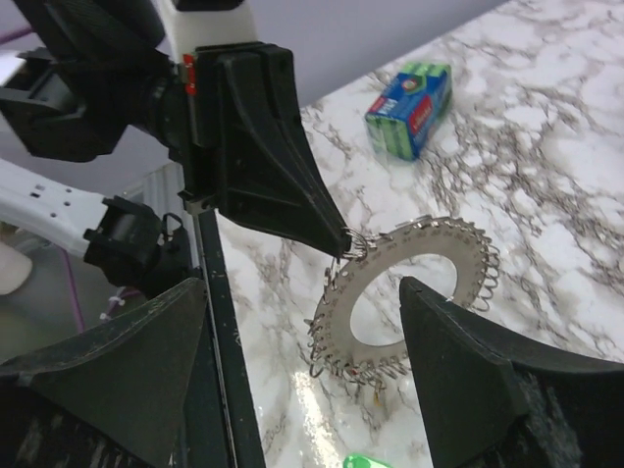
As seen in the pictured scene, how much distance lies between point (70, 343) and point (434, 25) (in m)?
0.791

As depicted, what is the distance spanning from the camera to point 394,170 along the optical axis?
532 mm

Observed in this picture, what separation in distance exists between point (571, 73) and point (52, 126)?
61.3 centimetres

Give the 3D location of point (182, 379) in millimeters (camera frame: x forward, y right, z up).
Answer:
(123, -41, -47)

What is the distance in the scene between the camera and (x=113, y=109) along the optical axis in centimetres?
27.6

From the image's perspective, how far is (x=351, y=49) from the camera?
2.265 feet

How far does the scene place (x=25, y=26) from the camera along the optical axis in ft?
1.743

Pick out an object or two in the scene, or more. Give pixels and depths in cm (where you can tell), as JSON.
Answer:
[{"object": "keyring", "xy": [336, 316]}, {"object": "yellow-headed key", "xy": [378, 395], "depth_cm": 36.8}]

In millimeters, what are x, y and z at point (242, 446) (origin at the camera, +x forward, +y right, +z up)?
(389, -70, -217)

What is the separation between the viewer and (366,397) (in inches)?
14.62

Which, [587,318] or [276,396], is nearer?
[587,318]

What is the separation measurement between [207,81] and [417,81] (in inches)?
15.36

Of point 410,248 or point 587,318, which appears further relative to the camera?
point 587,318

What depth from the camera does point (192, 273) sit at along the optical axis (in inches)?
21.59

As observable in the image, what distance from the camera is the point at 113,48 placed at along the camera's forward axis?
22.7cm

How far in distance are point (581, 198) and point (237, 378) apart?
1.405ft

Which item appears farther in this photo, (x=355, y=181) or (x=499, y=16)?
(x=499, y=16)

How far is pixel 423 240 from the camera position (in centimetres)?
22.8
